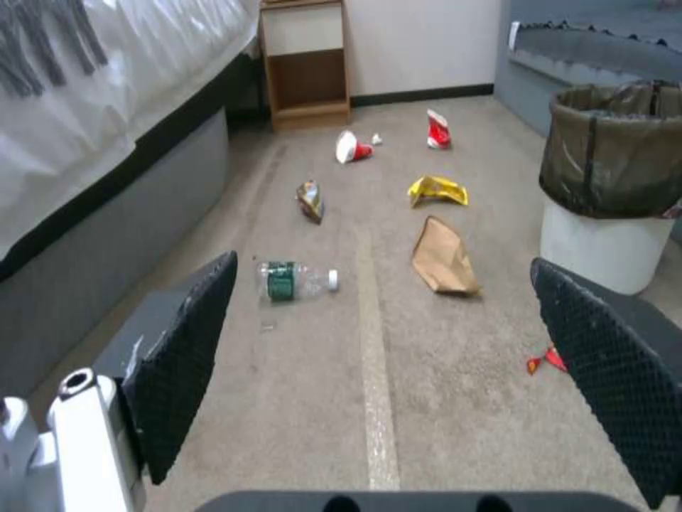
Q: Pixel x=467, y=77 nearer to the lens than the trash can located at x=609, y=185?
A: no
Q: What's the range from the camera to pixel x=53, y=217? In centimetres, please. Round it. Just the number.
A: 55
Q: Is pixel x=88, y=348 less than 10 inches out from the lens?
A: no
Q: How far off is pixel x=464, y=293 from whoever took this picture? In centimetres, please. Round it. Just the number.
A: 68
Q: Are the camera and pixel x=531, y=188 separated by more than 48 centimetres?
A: yes
